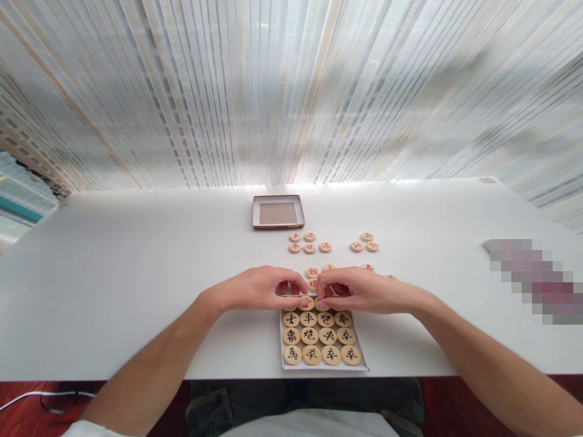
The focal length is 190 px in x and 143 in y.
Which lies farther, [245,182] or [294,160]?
[245,182]

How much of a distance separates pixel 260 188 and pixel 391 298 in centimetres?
43.9

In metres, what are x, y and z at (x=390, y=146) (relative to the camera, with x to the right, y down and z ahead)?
(0.231, -0.226, 0.471)

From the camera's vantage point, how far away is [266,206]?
18.95 inches

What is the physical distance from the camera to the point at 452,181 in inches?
23.71

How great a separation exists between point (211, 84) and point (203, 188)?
0.325m

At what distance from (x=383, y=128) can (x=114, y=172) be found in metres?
0.659

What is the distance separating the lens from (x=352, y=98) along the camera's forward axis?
334 mm

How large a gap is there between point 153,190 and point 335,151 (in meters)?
0.517

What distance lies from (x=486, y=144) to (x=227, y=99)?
0.608 m

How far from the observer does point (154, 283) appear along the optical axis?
0.345m

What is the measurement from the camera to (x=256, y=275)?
0.909 ft

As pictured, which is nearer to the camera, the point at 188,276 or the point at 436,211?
the point at 188,276

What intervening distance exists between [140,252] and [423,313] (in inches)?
19.04

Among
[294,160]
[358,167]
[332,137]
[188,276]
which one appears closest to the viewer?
[188,276]

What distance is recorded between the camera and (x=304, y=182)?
1.837 feet

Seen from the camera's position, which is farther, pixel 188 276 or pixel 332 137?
pixel 332 137

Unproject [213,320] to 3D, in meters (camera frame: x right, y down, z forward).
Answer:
(-0.103, 0.176, 0.239)

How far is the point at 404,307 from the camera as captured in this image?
0.833 feet

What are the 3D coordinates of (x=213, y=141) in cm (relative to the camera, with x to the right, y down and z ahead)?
(-16.7, -21.9, 38.7)

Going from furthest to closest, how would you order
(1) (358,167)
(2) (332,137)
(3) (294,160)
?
(1) (358,167) → (3) (294,160) → (2) (332,137)

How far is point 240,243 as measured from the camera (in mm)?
392

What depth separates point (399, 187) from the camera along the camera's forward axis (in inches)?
22.39
